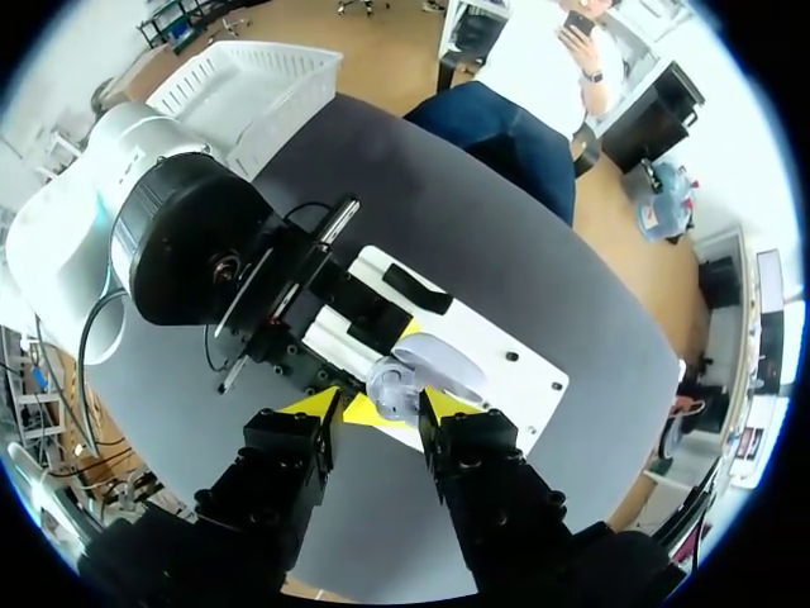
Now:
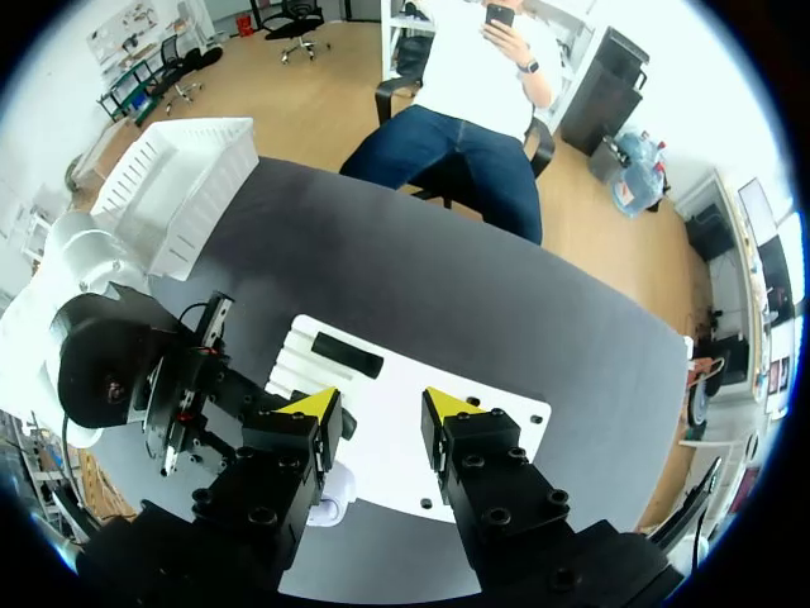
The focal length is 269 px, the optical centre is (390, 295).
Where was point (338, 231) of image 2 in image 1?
[413, 177]
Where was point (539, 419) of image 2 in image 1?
[559, 387]
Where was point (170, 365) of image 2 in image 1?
[276, 260]
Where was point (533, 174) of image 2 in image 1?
[574, 173]
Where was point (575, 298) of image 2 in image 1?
[602, 290]
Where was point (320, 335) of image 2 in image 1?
[394, 266]
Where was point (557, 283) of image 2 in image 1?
[590, 273]
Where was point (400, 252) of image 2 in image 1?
[468, 210]
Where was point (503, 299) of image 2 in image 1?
[547, 274]
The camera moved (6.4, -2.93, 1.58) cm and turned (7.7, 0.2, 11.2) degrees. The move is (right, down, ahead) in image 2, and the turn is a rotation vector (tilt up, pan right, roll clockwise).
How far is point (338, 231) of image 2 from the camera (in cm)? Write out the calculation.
In image 1: (413, 177)
Lens distortion: too large to triangulate
Estimated depth ≈ 30.6 cm
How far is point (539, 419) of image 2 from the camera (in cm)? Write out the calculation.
In image 1: (559, 387)
Lens distortion: too large to triangulate
Estimated depth ≈ 23.5 cm
